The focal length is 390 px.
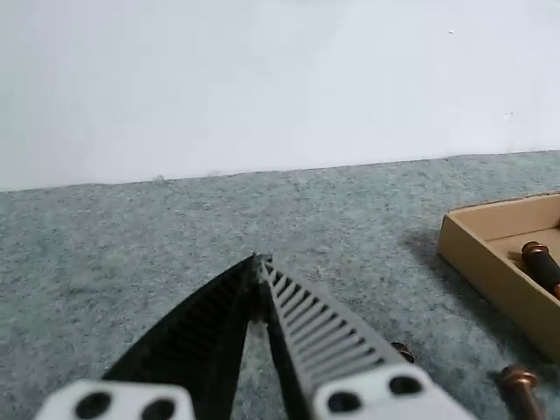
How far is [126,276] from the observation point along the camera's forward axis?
319 mm

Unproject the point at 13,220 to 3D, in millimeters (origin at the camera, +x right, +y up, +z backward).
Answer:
(-260, -10, -386)

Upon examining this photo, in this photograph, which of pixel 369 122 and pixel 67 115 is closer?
pixel 67 115

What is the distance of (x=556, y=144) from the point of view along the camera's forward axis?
1.833ft

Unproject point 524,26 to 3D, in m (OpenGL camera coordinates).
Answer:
(0.283, 0.212, -0.455)

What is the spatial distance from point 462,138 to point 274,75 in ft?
0.877

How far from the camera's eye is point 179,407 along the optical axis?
7.2 centimetres

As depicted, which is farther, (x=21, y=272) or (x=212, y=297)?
(x=21, y=272)

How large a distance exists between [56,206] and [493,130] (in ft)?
1.753

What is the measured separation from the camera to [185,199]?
16.62 inches

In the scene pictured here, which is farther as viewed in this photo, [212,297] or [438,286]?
[438,286]

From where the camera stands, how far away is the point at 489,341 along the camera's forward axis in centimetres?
26.8

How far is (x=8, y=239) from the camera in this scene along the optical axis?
0.360 meters

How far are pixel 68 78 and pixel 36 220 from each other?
0.143 meters

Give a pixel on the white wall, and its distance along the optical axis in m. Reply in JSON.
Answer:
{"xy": [263, 79], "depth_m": 0.428}

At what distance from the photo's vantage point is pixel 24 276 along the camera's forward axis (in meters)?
0.317

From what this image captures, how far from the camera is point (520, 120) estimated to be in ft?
1.718

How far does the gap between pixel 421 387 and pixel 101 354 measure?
23.6cm
